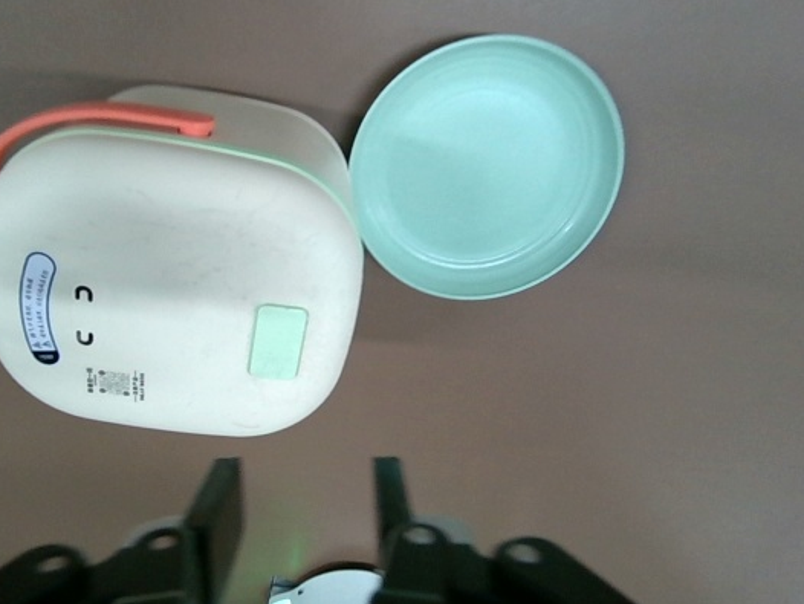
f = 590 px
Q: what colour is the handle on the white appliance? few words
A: Orange-red
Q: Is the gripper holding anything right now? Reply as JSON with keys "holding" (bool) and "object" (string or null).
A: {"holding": false, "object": null}
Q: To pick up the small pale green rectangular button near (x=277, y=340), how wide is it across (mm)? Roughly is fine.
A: Roughly 25 mm.
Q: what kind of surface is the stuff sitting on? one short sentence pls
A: It's all on a plain, smooth brownish-grey surface.
